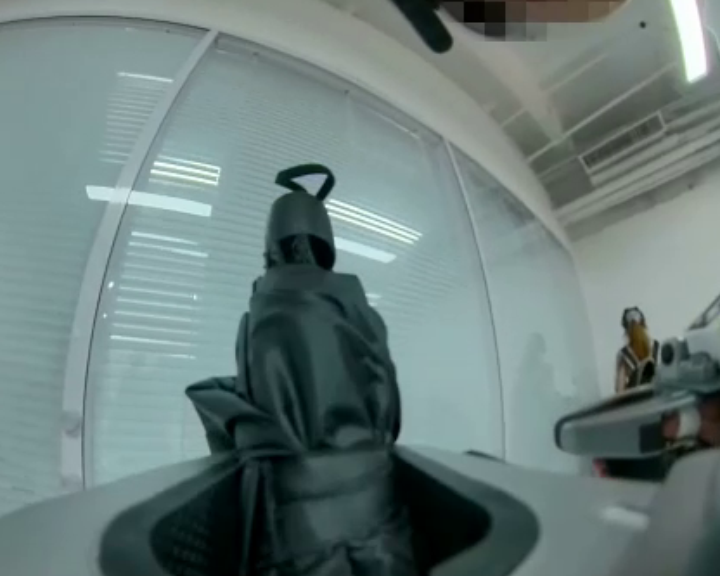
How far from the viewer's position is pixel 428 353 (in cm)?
79.2

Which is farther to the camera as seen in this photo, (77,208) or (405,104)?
(405,104)

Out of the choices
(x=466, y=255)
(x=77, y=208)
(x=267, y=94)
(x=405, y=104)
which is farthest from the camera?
(x=405, y=104)

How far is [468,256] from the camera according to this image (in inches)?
44.95

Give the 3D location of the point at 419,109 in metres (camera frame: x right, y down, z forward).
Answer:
(0.383, -1.054, 1.448)

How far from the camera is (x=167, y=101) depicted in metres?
0.527

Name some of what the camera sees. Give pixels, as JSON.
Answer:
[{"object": "umbrella", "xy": [310, 386]}, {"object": "person", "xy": [634, 348]}]

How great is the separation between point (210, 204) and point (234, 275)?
185mm

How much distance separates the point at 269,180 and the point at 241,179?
7.8cm

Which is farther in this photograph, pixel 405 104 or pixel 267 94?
pixel 405 104

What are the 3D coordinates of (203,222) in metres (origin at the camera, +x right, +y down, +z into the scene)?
(-0.337, -0.156, 0.507)

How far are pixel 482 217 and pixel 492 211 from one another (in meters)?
0.210

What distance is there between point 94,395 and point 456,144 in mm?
1962

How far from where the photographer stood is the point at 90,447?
23.9cm

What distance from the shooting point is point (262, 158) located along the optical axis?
669 mm

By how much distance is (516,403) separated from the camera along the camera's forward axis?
105.8 cm

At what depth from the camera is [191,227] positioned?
486mm

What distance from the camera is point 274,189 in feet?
2.158
